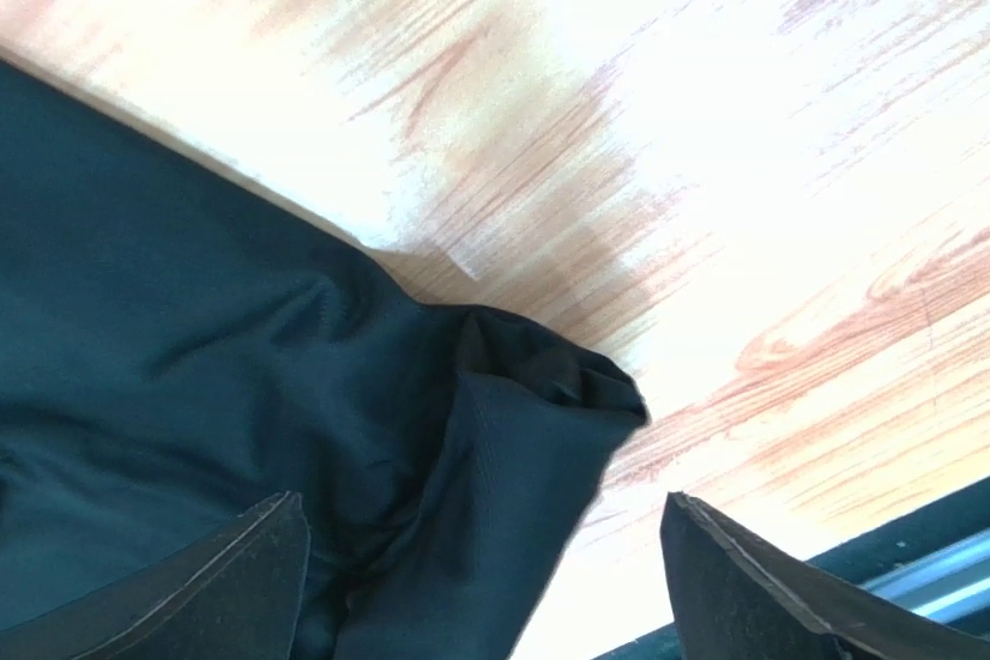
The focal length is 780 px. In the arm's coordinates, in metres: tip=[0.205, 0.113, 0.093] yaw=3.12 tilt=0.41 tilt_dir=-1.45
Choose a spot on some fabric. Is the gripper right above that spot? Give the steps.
Fabric: at (67, 351)
Where the gripper would land: (497, 409)
Gap right in the picture ≈ -0.129 m
Gap up in the picture ≈ 0.002 m
Picture right, in the arm's axes = (cos(yaw), sin(yaw)) = (cos(3.12), sin(3.12)) = (-1.000, 0.022)
Picture up, in the arm's axes = (-sin(yaw), cos(yaw)) = (-0.022, -1.000)
Move = gap right × picture right + gap up × picture up = -0.129 × (-1.000, 0.022) + 0.002 × (-0.022, -1.000) = (0.129, -0.005) m
New position = tip + move = (0.205, 0.113) + (0.129, -0.005) = (0.334, 0.108) m
Distance to move = √(0.129² + (-0.005)²) = 0.129 m
Lined up (within 0.02 m)? 0.129 ≥ 0.02, so no
